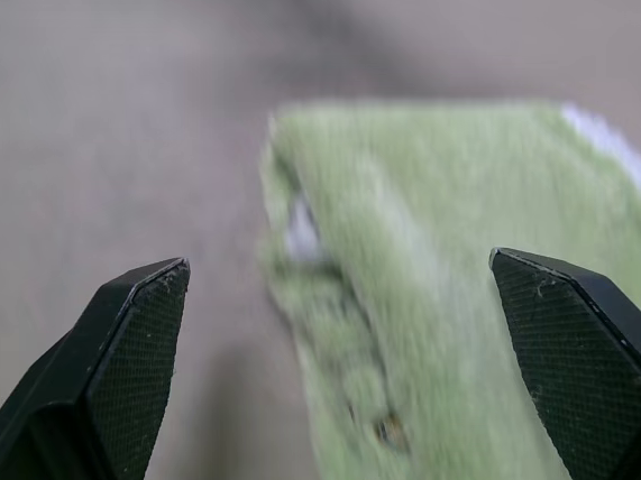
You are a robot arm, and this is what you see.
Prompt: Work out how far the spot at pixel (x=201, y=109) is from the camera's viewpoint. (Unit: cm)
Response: 15.9 cm.

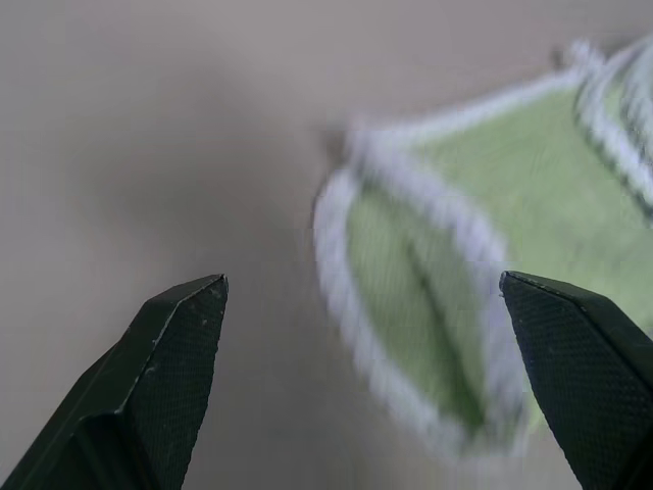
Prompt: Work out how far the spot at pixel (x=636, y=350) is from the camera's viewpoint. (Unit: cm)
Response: 6.2 cm.

